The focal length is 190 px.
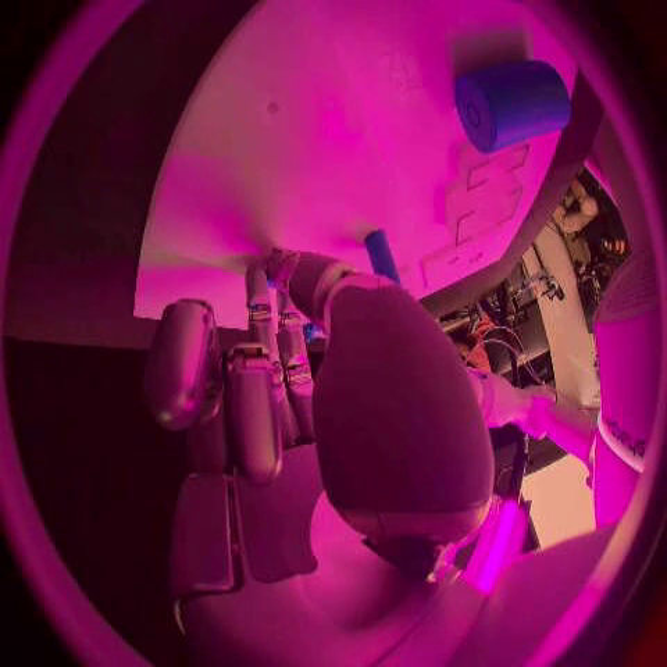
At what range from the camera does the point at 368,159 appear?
8.2 cm

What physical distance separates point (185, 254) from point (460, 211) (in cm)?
19.6

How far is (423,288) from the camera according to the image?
277mm

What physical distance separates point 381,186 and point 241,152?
0.081 metres

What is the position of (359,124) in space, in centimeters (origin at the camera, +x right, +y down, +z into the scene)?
(1.4, -7.7, 6.5)

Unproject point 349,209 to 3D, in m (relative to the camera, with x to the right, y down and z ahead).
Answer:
(0.013, -0.064, 0.111)

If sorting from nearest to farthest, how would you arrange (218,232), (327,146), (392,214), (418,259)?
(327,146) → (218,232) → (392,214) → (418,259)

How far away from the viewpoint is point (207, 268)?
114 mm

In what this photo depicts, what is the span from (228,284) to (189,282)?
0.032 meters

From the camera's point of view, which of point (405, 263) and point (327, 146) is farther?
point (405, 263)

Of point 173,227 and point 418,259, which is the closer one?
point 173,227

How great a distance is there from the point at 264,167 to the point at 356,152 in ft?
0.150

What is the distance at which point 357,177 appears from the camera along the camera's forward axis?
0.091 metres

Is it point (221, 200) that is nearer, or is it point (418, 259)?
point (221, 200)

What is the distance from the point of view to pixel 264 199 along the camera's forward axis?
0.087 m

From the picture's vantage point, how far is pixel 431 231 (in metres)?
0.150

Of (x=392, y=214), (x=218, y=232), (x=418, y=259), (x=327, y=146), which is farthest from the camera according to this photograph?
(x=418, y=259)

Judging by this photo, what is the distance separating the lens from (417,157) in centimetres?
8.4

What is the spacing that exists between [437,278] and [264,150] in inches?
10.65

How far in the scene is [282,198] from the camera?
0.091 metres

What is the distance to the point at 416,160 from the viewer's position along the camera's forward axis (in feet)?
0.282

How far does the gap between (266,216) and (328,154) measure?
0.045 meters

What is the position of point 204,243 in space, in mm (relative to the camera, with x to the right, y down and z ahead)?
(-76, -44, 96)
